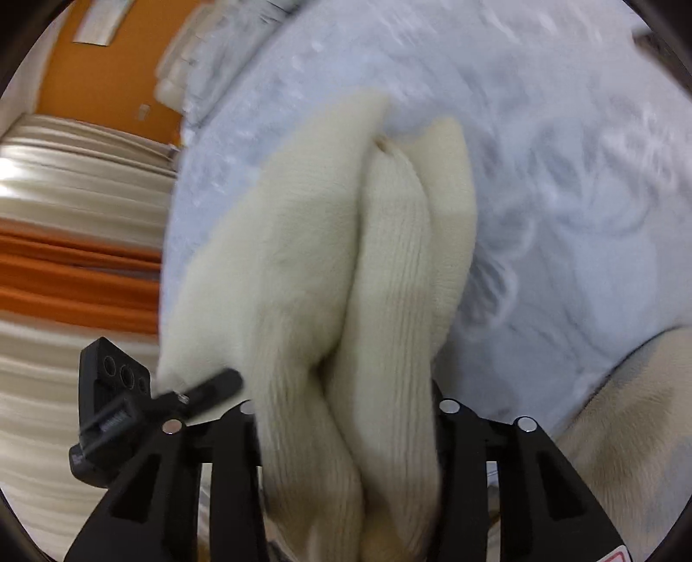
**Question:** Say which is nearer to the lens: the surface at column 494, row 217 or the surface at column 365, row 340.
**Answer:** The surface at column 365, row 340.

**Question:** Is the surface at column 401, row 101 less than 10 cm from the camera?
**Answer:** Nope.

**Question:** Answer this for the image: the surface at column 287, row 413 closer to the camera than the surface at column 545, row 242?
**Answer:** Yep.

**Question:** Please verify whether the lens is less than 5 cm from the surface at column 547, row 391.
**Answer:** Nope.

**Question:** Along the viewing direction, how far away is the surface at column 379, row 382, in centimetres? Round it.
**Answer:** 8 cm.

